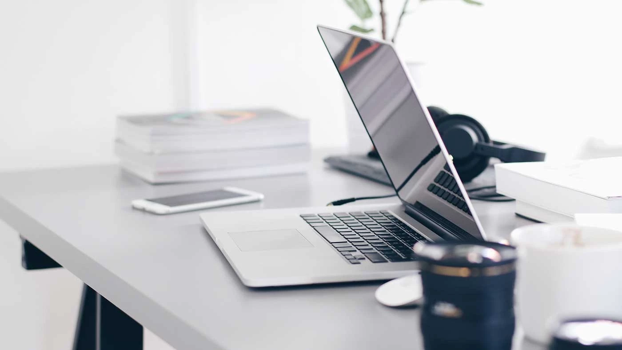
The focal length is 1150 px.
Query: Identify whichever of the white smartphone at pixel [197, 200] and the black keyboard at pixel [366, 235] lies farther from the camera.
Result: the white smartphone
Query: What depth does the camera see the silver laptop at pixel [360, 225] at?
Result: 110 cm
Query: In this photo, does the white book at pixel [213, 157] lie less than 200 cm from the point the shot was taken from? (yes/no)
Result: yes
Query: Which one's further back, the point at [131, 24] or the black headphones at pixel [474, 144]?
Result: the point at [131, 24]
